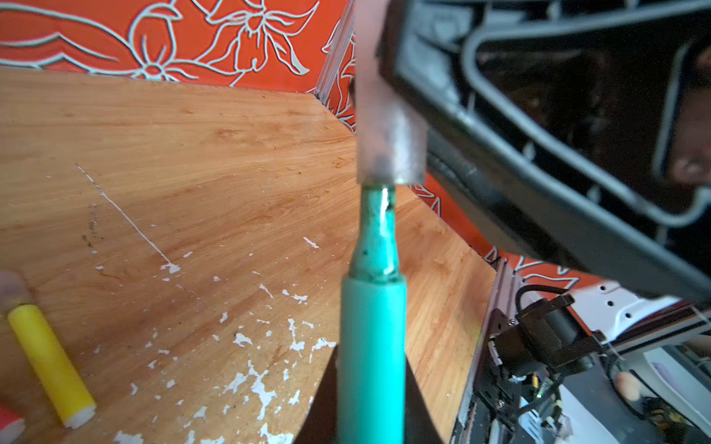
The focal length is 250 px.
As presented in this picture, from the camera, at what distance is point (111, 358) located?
21.8 centimetres

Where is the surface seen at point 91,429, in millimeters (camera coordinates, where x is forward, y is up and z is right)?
(192, -139, -190)

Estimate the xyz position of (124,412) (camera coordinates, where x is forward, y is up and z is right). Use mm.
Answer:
(204, -137, -177)

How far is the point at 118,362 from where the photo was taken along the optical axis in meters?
0.219

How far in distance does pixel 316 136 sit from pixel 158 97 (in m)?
0.305

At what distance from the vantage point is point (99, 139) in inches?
13.36

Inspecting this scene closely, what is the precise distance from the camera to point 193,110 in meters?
0.466

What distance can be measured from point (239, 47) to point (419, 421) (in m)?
0.711

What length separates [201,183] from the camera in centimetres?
37.2

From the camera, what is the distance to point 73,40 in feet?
1.286

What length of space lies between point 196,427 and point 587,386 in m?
0.660

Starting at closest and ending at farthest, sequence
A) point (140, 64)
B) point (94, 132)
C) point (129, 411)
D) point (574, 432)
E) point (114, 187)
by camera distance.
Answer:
point (129, 411) < point (114, 187) < point (94, 132) < point (574, 432) < point (140, 64)

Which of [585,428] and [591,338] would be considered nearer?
[591,338]

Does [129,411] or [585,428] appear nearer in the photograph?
[129,411]

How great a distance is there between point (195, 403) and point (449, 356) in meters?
0.322

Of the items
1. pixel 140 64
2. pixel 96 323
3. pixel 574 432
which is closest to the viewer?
pixel 96 323

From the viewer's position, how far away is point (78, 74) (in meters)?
0.392

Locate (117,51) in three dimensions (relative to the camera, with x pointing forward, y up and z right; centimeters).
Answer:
(43.3, 27.2, -40.6)

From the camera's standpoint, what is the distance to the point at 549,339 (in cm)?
33.7

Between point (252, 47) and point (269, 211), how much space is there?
0.428 metres

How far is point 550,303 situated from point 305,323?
33.3 centimetres

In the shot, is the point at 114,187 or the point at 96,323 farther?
the point at 114,187

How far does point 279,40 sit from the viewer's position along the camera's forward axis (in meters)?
0.620
